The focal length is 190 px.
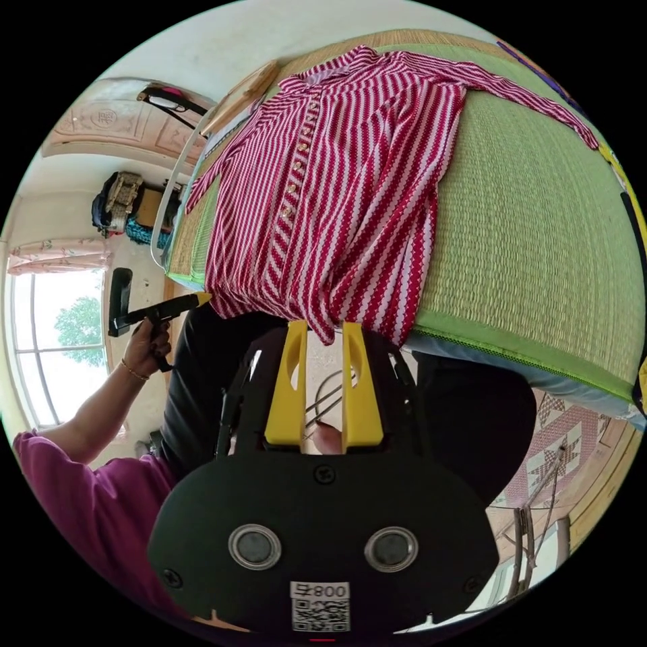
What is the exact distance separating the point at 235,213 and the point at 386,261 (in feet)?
1.14

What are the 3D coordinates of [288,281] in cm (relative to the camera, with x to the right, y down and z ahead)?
(-4.9, -6.1, 23.7)

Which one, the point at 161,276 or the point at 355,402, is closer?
the point at 355,402

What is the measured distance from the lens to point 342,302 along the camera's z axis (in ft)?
0.55

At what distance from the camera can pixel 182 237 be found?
0.54 m

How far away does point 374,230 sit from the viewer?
0.16 meters

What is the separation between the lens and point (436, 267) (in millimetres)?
147

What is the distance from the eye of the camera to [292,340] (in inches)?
3.93

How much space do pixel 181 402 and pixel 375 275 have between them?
380 millimetres

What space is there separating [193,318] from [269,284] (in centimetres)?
22.3

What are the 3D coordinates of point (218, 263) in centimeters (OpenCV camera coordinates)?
(-21.8, -13.3, 33.6)

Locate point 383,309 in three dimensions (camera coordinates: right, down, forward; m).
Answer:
(0.048, -0.017, 0.156)

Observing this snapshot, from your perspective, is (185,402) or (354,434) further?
(185,402)

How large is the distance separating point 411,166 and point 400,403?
22.0 centimetres

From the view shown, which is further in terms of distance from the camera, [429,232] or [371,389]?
[429,232]

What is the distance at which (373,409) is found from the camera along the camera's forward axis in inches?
2.73

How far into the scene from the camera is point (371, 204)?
158 millimetres

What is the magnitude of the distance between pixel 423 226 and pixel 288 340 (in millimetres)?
153

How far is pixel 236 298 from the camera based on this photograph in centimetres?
32.5

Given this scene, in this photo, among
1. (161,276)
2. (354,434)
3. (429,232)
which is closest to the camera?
(354,434)

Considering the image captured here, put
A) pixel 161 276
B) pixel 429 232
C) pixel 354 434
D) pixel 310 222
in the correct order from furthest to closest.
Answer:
pixel 161 276, pixel 310 222, pixel 429 232, pixel 354 434

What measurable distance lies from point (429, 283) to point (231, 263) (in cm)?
32.6

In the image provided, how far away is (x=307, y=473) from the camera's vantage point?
0.04 m
